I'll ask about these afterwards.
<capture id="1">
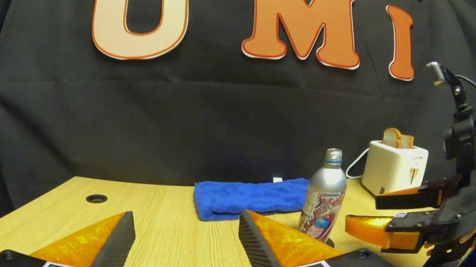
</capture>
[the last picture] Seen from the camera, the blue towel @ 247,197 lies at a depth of 19 in.
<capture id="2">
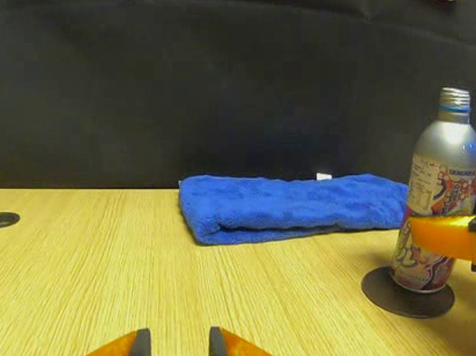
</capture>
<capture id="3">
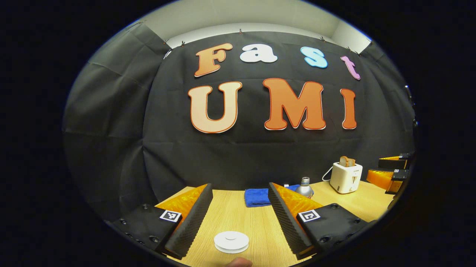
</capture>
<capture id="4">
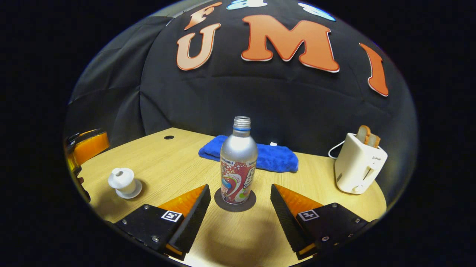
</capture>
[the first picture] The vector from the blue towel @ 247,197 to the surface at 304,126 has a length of 11 in.
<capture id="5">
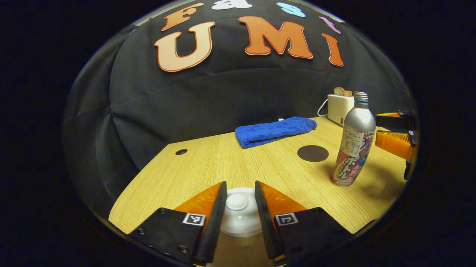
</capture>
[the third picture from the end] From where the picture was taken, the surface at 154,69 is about 24 in away.
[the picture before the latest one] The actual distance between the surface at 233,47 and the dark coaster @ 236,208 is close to 22 in.
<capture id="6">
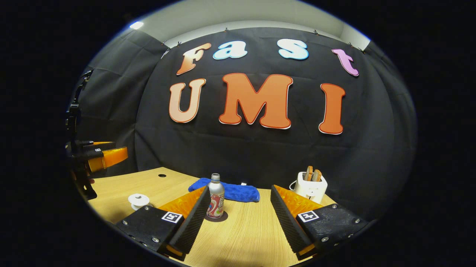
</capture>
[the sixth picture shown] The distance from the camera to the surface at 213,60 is 23 in.
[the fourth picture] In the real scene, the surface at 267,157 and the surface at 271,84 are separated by 11 in, point to point.
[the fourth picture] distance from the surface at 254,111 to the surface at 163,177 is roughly 15 in
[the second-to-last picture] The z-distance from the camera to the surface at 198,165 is 14 in.
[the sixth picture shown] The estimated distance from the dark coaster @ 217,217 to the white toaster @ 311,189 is 14 in.
